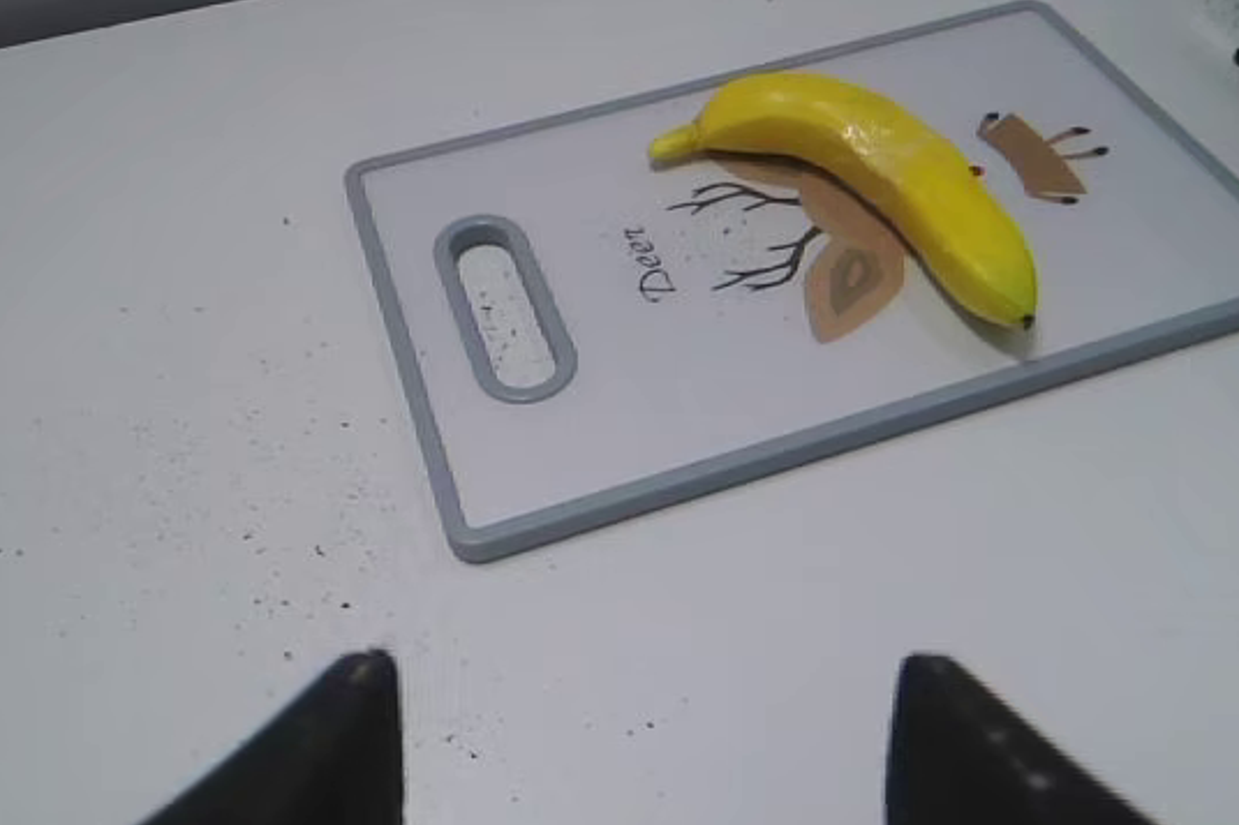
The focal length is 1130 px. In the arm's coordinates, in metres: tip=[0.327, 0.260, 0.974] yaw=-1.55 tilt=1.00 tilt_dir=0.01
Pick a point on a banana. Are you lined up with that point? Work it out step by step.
Banana: pixel (826, 123)
Where the gripper would land, going straight down: below the picture
Offset right in the picture ≈ 0.083 m
Offset up in the picture ≈ 0.348 m
Picture right, in the arm's axes = (cos(yaw), sin(yaw)) = (cos(-1.55), sin(-1.55)) = (0.021, -1.000)
Picture up, in the arm's axes = (-sin(yaw), cos(yaw)) = (1.000, 0.021)
Move = offset right × picture right + offset up × picture up = 0.083 × (0.021, -1.000) + 0.348 × (1.000, 0.021) = (0.350, -0.076) m
Goal = tip + move = (0.327, 0.260) + (0.350, -0.076) = (0.677, 0.184) m
Length of the move = √(0.350² + (-0.076)²) = 0.358 m
Lined up (within 0.02 m)? 0.358 ≥ 0.02, so no
